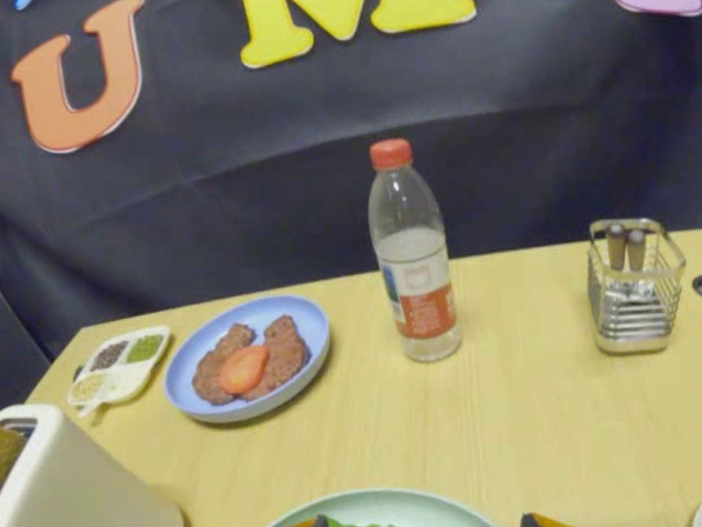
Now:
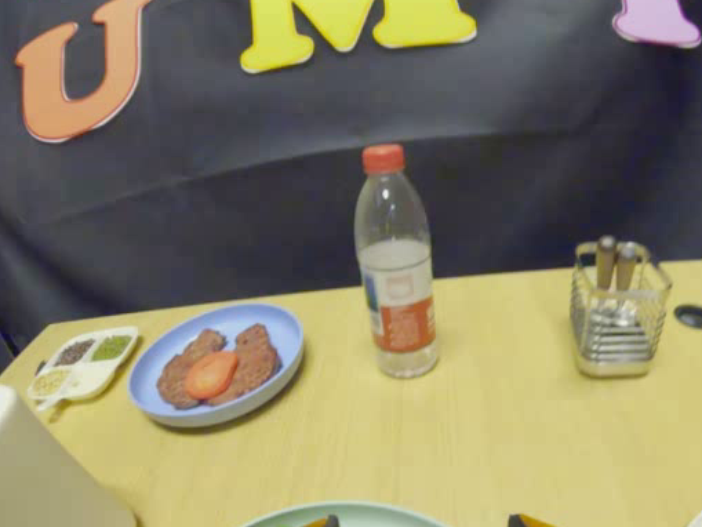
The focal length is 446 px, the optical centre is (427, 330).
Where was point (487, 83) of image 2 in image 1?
[492, 61]
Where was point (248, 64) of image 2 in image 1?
[249, 59]
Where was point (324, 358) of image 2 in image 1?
[351, 345]
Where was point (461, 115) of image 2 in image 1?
[468, 94]
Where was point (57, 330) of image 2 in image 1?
[90, 334]
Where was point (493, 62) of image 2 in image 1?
[496, 40]
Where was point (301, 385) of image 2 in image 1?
[330, 374]
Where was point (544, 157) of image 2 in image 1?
[555, 132]
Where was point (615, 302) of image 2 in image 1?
[630, 280]
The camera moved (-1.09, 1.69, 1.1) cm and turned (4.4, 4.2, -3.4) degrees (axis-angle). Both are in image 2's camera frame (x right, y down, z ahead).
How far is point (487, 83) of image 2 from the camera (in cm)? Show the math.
In image 1: (492, 61)
Lens distortion: too large to triangulate
Estimated depth ≈ 56.5 cm
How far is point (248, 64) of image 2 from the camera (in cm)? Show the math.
In image 1: (249, 59)
Lens distortion: too large to triangulate
Estimated depth ≈ 52.6 cm
